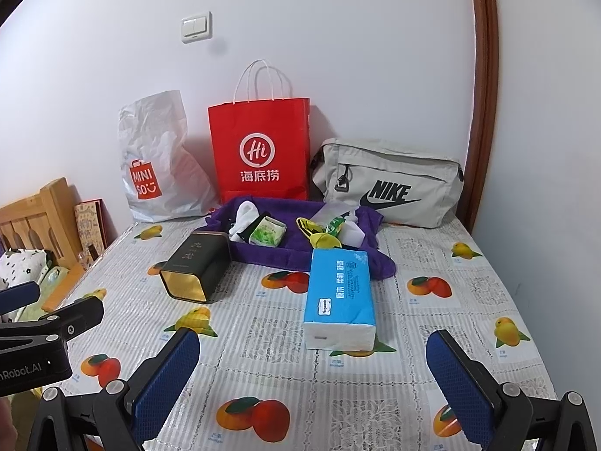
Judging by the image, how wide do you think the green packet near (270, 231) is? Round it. Around 6 centimeters
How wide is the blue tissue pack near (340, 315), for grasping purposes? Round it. Around 8 centimeters
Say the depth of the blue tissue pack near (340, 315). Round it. Around 31 centimeters
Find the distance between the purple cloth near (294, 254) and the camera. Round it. Around 46 centimeters
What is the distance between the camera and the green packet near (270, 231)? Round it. Around 52 centimeters
